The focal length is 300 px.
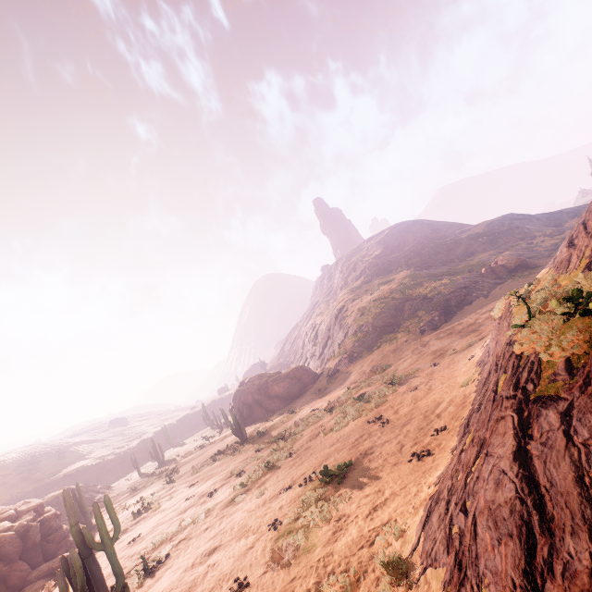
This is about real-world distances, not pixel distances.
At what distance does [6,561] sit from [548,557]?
968 inches

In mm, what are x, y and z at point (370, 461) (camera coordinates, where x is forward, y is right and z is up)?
(10188, 2563, -5683)

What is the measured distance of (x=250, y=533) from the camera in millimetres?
9586

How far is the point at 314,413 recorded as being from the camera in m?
22.1

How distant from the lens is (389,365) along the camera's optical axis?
2492cm

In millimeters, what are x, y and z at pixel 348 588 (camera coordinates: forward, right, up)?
(5539, 978, -5478)

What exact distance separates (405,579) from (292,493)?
668 cm

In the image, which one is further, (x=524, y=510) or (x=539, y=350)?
(x=539, y=350)

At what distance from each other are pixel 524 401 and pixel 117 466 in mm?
69860

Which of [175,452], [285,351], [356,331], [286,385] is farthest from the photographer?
[285,351]

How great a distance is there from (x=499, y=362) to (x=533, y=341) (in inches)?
59.0

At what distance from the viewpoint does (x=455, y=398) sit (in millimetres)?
11070

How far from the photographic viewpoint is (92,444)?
69.3m

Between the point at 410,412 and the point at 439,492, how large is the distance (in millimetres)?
7392

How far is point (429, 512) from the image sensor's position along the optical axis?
18.3ft

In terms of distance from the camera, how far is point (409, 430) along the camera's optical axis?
430 inches

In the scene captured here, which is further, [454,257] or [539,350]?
[454,257]

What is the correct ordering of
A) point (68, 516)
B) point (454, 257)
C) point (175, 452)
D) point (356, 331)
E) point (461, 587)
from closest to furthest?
point (461, 587) < point (68, 516) < point (356, 331) < point (175, 452) < point (454, 257)

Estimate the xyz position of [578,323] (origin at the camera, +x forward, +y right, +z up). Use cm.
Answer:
(448, 428, -41)

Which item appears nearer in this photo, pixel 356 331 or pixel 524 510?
pixel 524 510

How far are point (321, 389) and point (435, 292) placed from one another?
1900 centimetres

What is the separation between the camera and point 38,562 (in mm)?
16828

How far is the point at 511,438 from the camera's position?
4.35 m
